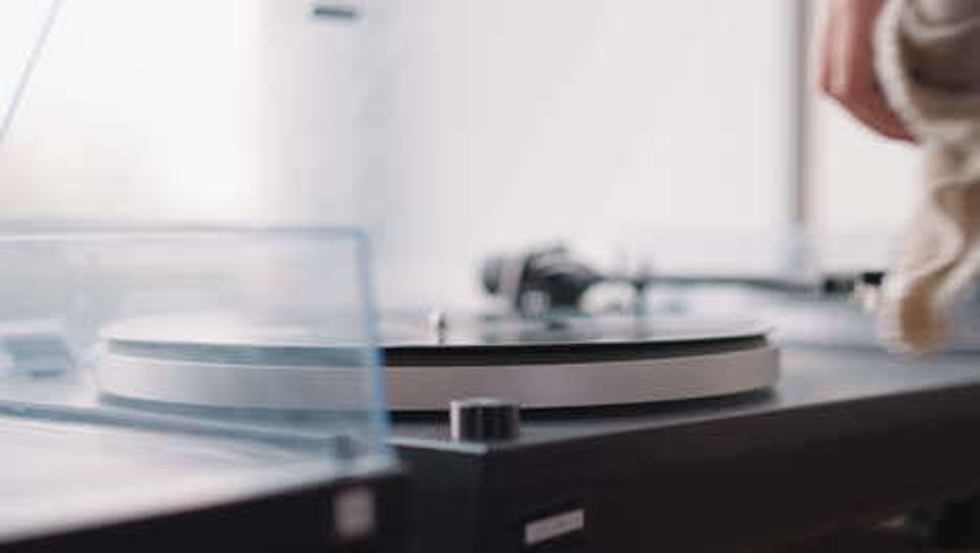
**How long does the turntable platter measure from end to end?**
~30.5 centimetres

